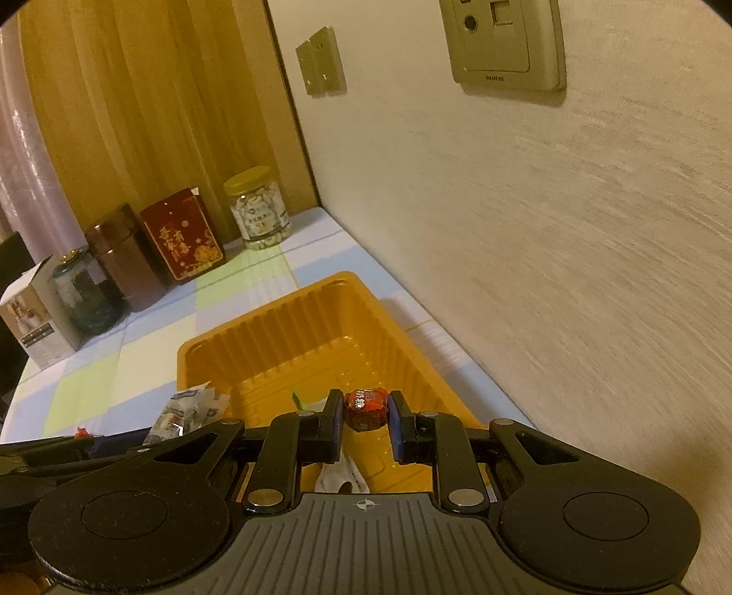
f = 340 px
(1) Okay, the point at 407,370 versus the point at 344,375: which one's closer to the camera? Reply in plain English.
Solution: The nearer one is the point at 407,370.
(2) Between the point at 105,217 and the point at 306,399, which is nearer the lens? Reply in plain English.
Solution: I'd say the point at 306,399.
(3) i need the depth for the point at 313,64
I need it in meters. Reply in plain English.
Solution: The camera is 0.371 m from the point at 313,64.
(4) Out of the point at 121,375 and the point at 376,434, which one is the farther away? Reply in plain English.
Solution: It would be the point at 121,375.
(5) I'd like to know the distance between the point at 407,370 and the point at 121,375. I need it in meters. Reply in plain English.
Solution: About 0.445 m.
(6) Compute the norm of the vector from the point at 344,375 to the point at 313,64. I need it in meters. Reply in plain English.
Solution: About 0.407 m, straight-line.
